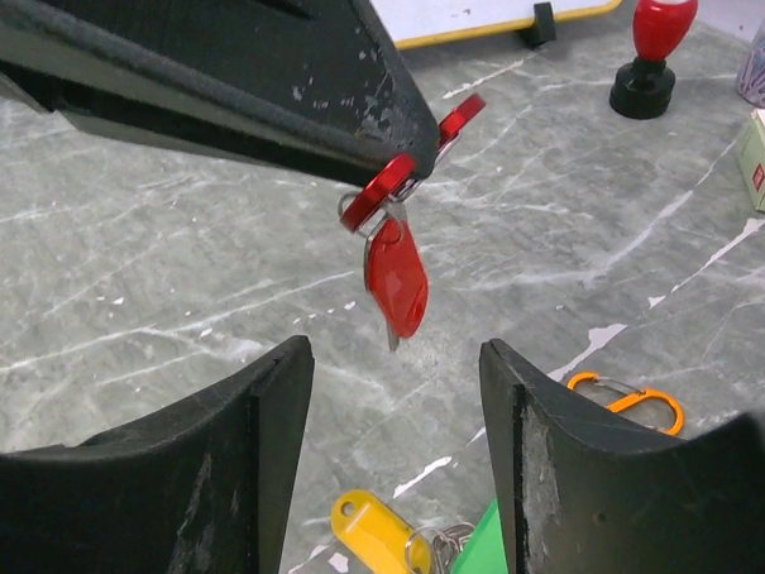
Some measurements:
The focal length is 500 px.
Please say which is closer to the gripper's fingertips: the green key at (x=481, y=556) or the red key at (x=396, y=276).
the red key

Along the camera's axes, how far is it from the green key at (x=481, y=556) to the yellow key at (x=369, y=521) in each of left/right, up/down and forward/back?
left: 1.8 in / up: 0.3 in / forward: 0.6 in

